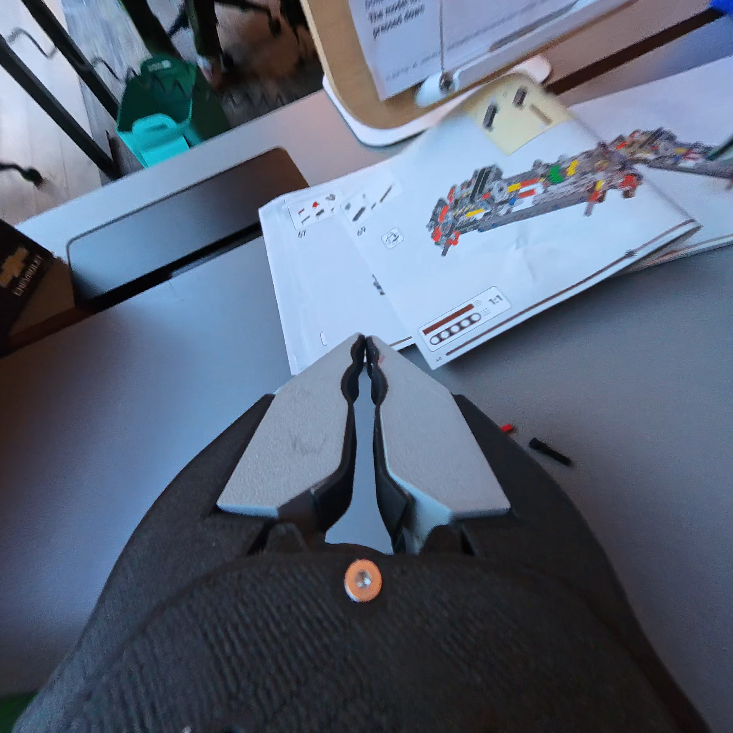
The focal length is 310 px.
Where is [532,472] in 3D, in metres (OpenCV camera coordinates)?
(0.039, 0.025, 0.072)

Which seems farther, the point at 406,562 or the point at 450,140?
the point at 450,140

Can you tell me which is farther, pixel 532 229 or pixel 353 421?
pixel 532 229

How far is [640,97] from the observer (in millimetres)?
300

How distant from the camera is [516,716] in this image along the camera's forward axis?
38mm

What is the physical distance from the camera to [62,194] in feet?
4.89

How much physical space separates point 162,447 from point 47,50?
3.40 metres

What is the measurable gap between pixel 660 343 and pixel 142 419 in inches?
15.31

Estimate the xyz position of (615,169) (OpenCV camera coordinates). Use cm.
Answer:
(17.4, -13.8, 21.5)

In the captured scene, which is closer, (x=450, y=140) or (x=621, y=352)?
(x=621, y=352)

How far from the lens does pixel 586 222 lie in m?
0.21

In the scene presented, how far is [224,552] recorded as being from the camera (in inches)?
2.24

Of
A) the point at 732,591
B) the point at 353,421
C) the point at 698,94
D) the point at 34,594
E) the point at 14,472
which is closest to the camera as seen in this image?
the point at 353,421

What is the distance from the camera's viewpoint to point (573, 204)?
218 mm

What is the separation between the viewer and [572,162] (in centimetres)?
22.4

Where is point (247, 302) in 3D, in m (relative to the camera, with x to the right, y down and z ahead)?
(-0.105, -0.057, 0.273)

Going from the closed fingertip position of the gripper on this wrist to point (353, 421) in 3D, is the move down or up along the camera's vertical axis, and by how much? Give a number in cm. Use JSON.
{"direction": "down", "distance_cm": 3.1}

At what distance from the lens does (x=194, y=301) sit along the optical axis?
11.04 inches

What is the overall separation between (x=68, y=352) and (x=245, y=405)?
182 mm

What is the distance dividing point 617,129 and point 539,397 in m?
0.28

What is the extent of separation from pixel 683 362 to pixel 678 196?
0.488 feet

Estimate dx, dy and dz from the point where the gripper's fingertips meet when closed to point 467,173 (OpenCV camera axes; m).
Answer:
(0.083, -0.143, 0.100)

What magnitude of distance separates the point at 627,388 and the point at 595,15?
304 mm

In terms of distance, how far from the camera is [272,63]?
1.68 meters

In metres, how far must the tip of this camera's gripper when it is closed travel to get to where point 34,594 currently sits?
0.28

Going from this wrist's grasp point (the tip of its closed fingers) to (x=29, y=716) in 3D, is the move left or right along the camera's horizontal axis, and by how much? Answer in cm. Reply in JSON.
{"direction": "left", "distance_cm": 4.4}

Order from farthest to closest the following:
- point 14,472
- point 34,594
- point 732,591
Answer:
point 14,472
point 34,594
point 732,591
